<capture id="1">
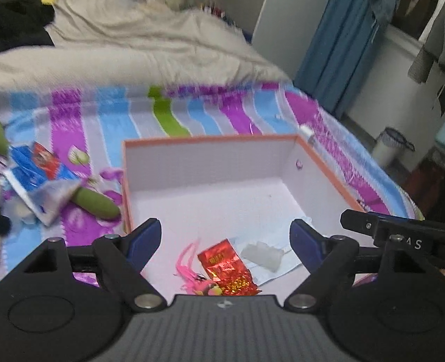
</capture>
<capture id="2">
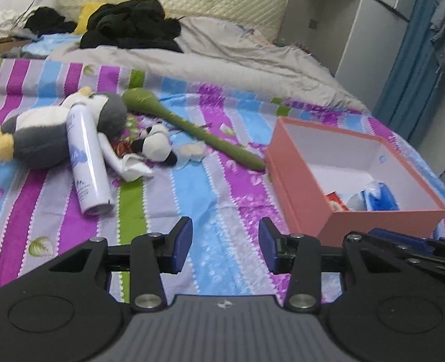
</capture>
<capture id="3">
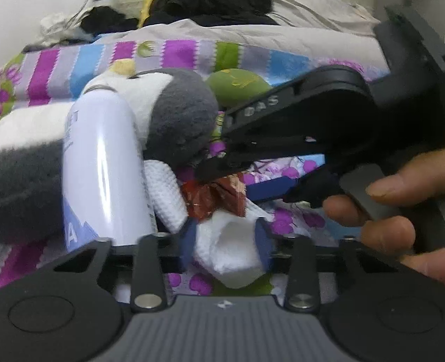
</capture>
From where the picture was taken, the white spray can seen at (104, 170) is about 137 mm away.
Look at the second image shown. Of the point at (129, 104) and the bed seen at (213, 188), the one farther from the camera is the point at (129, 104).
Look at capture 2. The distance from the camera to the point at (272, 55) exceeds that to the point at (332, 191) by 537 mm.
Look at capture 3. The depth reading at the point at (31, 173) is 145 mm.
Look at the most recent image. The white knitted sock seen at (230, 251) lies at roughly 169 mm from the camera.
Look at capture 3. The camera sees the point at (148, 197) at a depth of 154 mm.
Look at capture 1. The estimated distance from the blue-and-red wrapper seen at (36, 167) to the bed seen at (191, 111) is 428 mm.
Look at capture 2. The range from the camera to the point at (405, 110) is 2007 mm.
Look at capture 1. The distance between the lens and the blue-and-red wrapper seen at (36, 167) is 344 mm.
